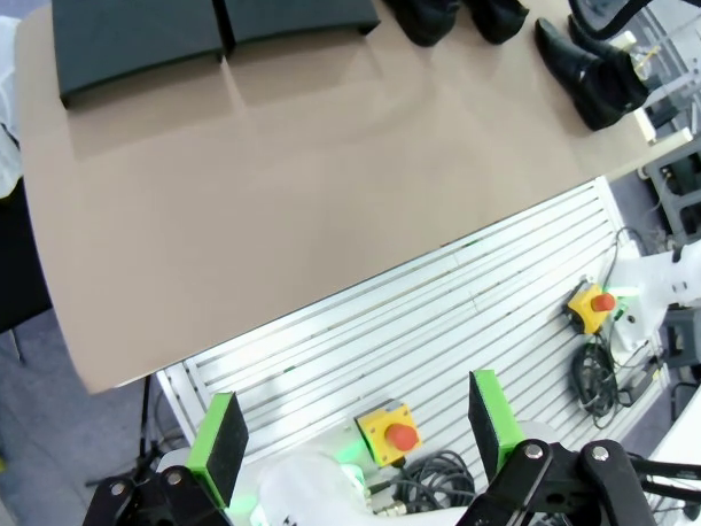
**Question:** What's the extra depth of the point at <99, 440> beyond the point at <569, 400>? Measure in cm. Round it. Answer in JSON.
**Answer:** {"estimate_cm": 35}

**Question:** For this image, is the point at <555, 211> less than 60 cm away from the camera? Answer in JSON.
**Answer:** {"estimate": false}

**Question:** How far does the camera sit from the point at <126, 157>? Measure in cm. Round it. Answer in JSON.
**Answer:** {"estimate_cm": 46}

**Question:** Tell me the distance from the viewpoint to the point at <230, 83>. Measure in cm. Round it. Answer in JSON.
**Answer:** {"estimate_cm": 51}

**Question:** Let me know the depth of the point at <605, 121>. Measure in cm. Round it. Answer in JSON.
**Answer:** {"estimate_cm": 69}

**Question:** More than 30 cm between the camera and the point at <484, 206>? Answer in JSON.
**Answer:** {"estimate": true}

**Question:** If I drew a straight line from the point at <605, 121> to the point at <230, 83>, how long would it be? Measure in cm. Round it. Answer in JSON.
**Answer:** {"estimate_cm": 69}

